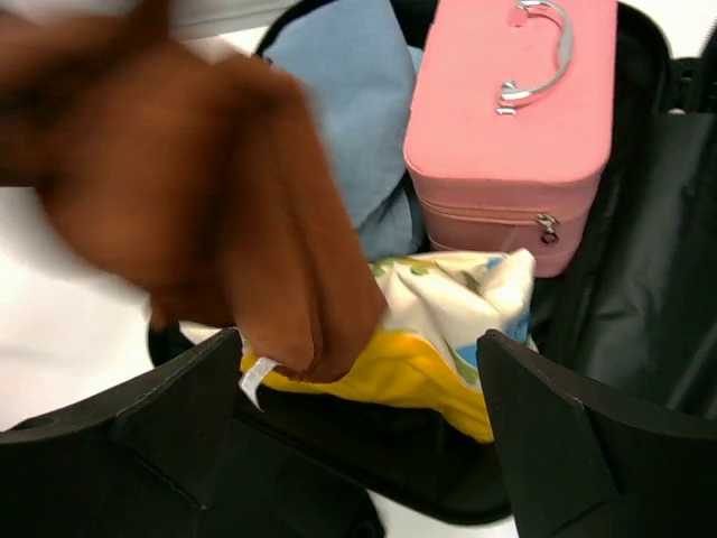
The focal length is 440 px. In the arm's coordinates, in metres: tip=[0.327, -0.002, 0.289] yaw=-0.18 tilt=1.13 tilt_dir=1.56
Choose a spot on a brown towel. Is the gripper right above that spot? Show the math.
Brown towel: at (177, 168)
Going straight down, the gripper lands at: (438, 359)
Gap right in the image ≈ -0.056 m
Gap up in the image ≈ 0.058 m
Image right, in the arm's axes = (cos(yaw), sin(yaw)) = (cos(-0.18), sin(-0.18)) = (0.984, -0.179)
Image up, in the arm's axes = (-sin(yaw), cos(yaw)) = (0.179, 0.984)
Move = gap right * image right + gap up * image up = -0.056 * (0.984, -0.179) + 0.058 * (0.179, 0.984) = (-0.045, 0.067) m
New position = tip + move = (0.327, -0.002) + (-0.045, 0.067) = (0.282, 0.065) m
Length of the move = sqrt((-0.045)^2 + 0.067^2) = 0.081 m
Lined up (within 0.02 m)? 0.081 >= 0.02, so no
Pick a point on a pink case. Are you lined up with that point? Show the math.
Pink case: at (506, 159)
Going straight down, the gripper lands at: (438, 359)
Gap right in the image ≈ 0.052 m
Gap up in the image ≈ 0.114 m
Image right, in the arm's axes = (cos(yaw), sin(yaw)) = (cos(-0.18), sin(-0.18)) = (0.984, -0.179)
Image up, in the arm's axes = (-sin(yaw), cos(yaw)) = (0.179, 0.984)
Move = gap right * image right + gap up * image up = 0.052 * (0.984, -0.179) + 0.114 * (0.179, 0.984) = (0.072, 0.103) m
New position = tip + move = (0.327, -0.002) + (0.072, 0.103) = (0.399, 0.101) m
Length of the move = sqrt(0.072^2 + 0.103^2) = 0.126 m
Lined up (within 0.02 m)? 0.126 >= 0.02, so no
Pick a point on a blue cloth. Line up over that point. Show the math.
Blue cloth: at (347, 50)
Going straight down, the gripper lands at: (438, 359)
Gap right in the image ≈ -0.065 m
Gap up in the image ≈ 0.255 m
Image right, in the arm's axes = (cos(yaw), sin(yaw)) = (cos(-0.18), sin(-0.18)) = (0.984, -0.179)
Image up, in the arm's axes = (-sin(yaw), cos(yaw)) = (0.179, 0.984)
Move = gap right * image right + gap up * image up = -0.065 * (0.984, -0.179) + 0.255 * (0.179, 0.984) = (-0.018, 0.263) m
New position = tip + move = (0.327, -0.002) + (-0.018, 0.263) = (0.309, 0.261) m
Length of the move = sqrt((-0.018)^2 + 0.263^2) = 0.264 m
Lined up to begin with (within 0.02 m)? 0.264 >= 0.02, so no
